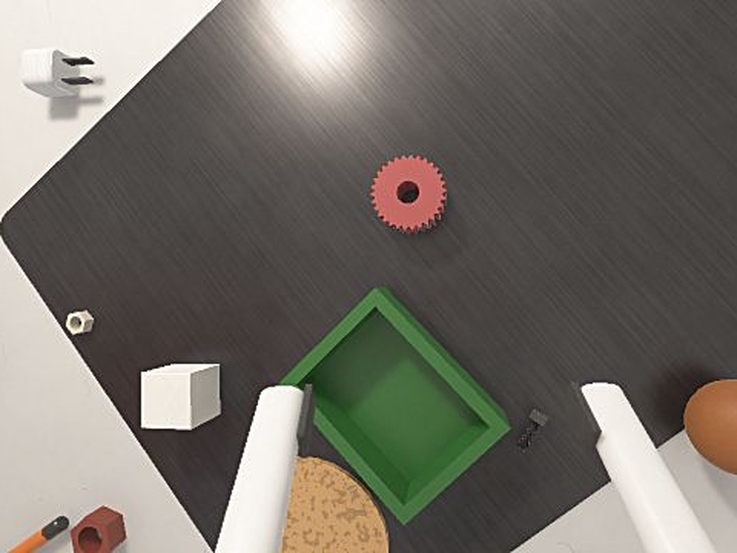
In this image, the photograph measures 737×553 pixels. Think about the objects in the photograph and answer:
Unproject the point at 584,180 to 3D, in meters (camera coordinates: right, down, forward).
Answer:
(0.117, -0.052, 0.231)

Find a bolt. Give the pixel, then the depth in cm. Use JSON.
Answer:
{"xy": [532, 427], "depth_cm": 22.9}

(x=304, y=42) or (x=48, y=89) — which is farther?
(x=48, y=89)

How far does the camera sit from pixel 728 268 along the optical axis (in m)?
0.216

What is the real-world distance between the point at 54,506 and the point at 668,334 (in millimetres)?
388

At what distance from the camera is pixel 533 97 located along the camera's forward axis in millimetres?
238

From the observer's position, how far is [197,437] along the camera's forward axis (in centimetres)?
27.5

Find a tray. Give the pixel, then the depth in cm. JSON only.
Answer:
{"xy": [396, 404], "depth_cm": 24.6}

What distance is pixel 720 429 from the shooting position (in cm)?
18.4

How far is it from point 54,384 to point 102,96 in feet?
0.634

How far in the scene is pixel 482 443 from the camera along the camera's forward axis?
211mm

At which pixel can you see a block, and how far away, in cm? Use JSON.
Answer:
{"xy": [180, 395], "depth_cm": 24.4}

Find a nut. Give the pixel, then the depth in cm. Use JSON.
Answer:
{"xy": [74, 323], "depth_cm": 29.1}

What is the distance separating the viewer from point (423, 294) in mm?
248

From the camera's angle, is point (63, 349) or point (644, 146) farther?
point (63, 349)

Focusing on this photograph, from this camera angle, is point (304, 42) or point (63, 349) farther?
point (63, 349)

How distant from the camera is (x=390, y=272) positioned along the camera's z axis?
0.252 metres

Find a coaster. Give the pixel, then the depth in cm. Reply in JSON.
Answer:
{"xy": [332, 512], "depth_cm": 25.1}

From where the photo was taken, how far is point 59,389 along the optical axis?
29.7 cm

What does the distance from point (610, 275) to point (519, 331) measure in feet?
0.182

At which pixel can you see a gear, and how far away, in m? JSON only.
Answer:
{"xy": [403, 183], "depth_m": 0.234}

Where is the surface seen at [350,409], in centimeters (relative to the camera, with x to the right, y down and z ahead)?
(-0.9, 7.6, 25.2)

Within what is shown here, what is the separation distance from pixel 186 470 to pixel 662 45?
364mm
